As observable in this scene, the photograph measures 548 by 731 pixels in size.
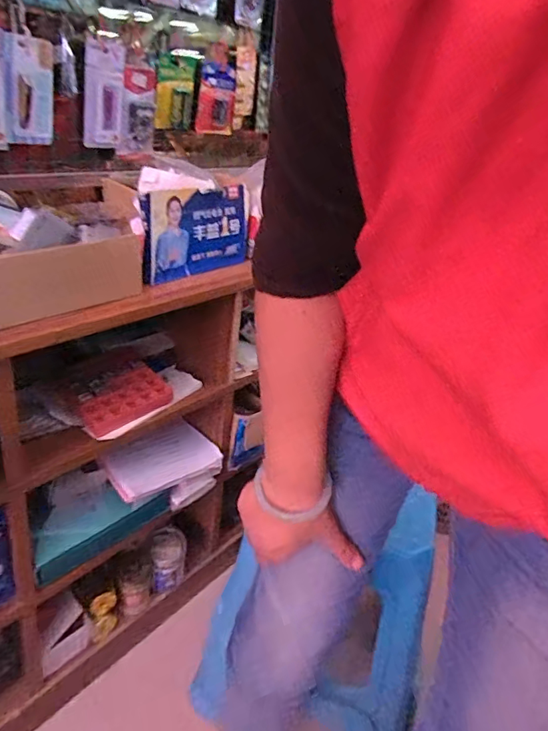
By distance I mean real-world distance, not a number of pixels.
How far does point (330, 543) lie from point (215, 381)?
451 mm

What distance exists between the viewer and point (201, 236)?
765mm

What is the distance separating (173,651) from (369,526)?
772 millimetres

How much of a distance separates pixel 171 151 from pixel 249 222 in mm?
184

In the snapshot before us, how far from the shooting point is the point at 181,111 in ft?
2.406

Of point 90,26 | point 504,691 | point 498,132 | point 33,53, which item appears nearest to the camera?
point 498,132

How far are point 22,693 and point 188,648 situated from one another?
1.130ft

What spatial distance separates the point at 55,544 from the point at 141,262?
0.460 meters

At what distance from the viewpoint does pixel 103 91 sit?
623 millimetres

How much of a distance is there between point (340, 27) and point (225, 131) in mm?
769

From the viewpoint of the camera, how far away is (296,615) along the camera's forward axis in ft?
1.869

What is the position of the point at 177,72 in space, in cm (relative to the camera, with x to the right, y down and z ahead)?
(-15.8, -48.0, 70.7)

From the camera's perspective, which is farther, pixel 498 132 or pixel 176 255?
pixel 176 255

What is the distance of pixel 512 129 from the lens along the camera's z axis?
146 millimetres

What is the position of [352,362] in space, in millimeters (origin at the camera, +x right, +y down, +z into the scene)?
(67, -7, 414)

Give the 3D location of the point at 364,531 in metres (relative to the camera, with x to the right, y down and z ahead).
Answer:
(0.096, 0.172, 0.553)

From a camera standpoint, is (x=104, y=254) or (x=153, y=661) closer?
(x=104, y=254)

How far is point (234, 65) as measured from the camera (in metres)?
0.787

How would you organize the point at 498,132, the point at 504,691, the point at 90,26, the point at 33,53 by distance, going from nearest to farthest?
the point at 498,132, the point at 504,691, the point at 33,53, the point at 90,26

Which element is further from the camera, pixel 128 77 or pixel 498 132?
pixel 128 77

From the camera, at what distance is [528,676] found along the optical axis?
464 mm

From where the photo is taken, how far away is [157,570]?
1.028m

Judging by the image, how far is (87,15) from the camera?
22.80 inches
